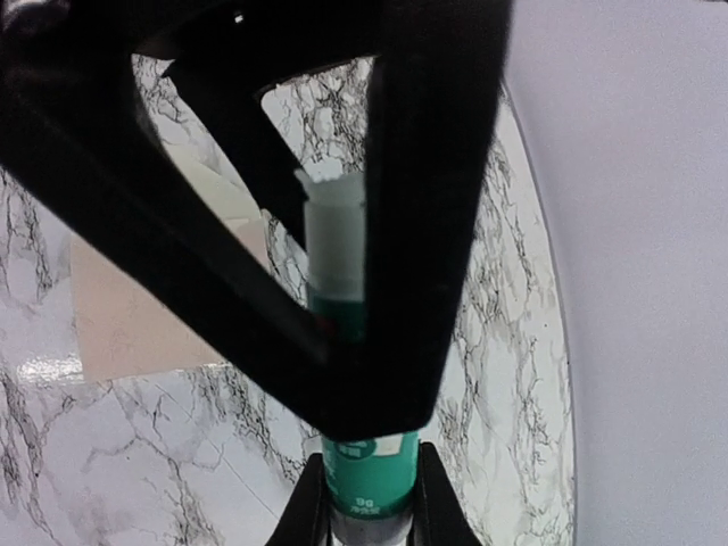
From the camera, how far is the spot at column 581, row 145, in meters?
0.484 meters
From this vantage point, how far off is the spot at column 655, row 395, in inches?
15.6 inches
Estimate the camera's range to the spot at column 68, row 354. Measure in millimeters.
230 millimeters
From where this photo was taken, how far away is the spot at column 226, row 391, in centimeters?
28.3 centimeters
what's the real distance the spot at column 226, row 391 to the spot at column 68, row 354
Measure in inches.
5.0 inches
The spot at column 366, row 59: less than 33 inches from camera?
yes
